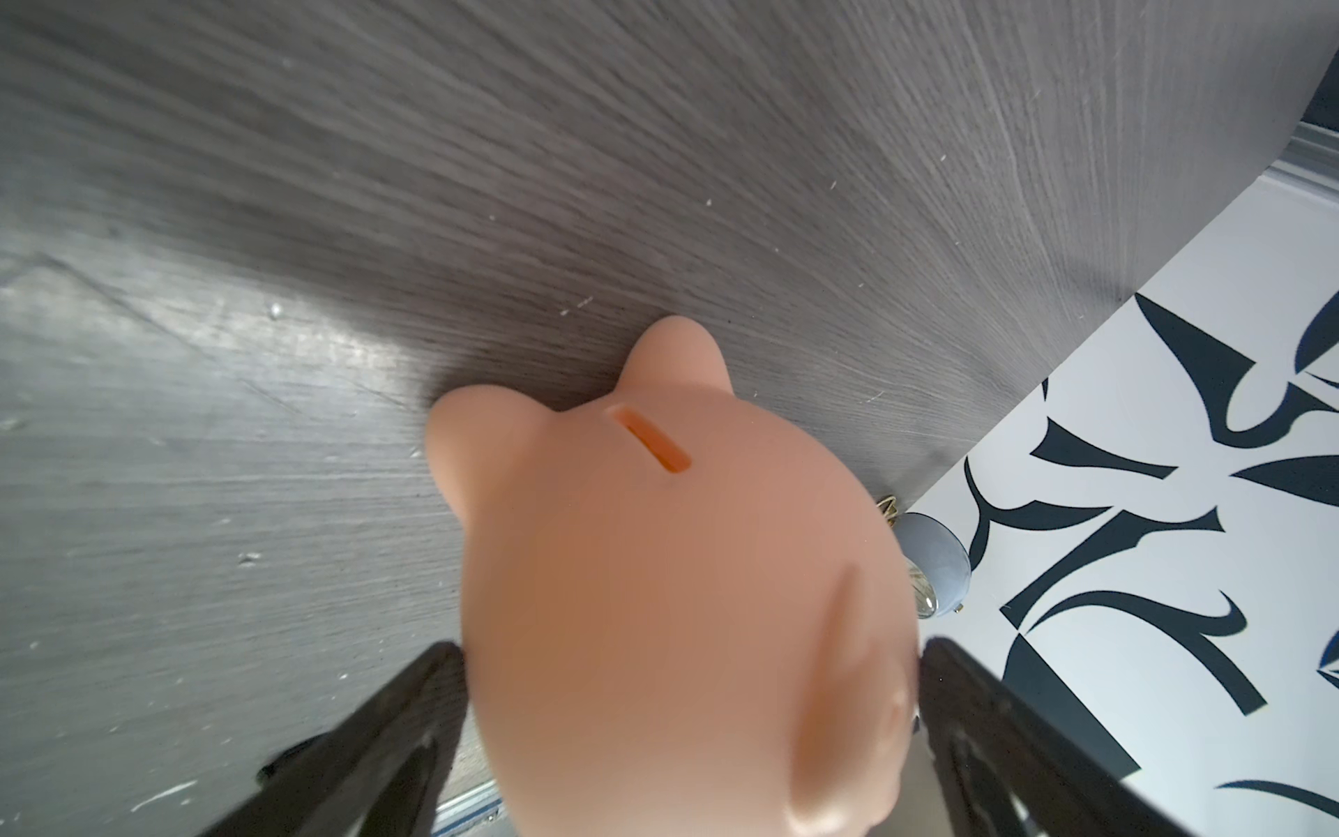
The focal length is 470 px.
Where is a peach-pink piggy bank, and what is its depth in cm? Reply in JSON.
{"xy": [690, 612], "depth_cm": 7.7}
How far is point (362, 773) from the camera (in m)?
0.067
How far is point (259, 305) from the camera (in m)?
0.083
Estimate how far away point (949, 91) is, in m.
0.139
